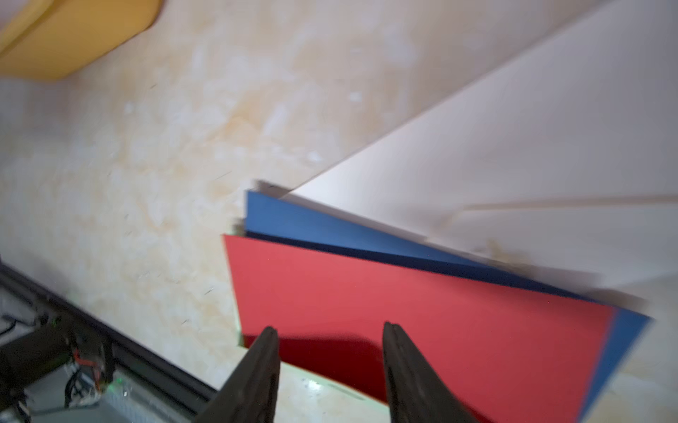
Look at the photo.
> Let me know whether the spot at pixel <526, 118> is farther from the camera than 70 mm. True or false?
True.
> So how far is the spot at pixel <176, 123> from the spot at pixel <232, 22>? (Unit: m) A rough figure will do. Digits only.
0.09
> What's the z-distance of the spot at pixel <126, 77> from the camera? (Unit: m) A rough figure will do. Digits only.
0.22
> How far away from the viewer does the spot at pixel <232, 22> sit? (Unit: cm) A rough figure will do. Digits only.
17
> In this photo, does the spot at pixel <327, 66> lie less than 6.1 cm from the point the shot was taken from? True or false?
False.
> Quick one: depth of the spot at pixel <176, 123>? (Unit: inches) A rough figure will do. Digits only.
8
